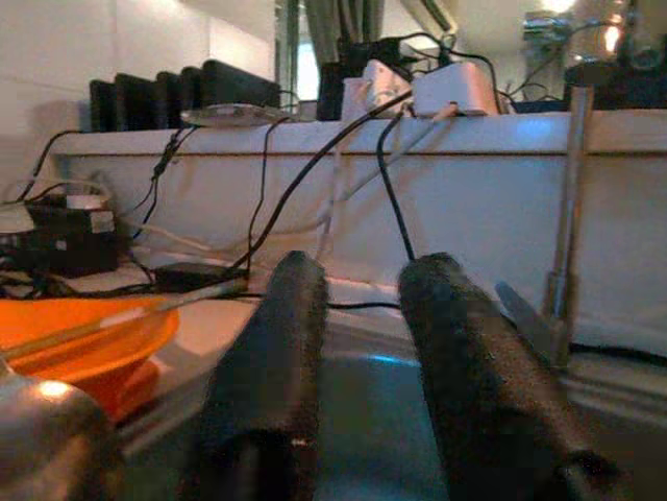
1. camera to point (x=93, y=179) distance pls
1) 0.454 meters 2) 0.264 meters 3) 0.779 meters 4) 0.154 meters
3)
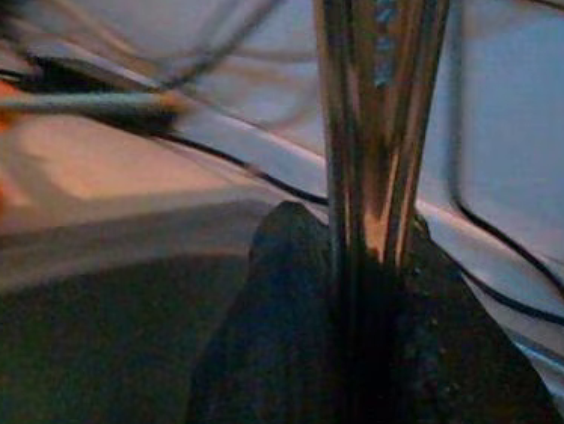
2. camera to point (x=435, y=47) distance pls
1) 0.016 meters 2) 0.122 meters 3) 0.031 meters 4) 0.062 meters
4)
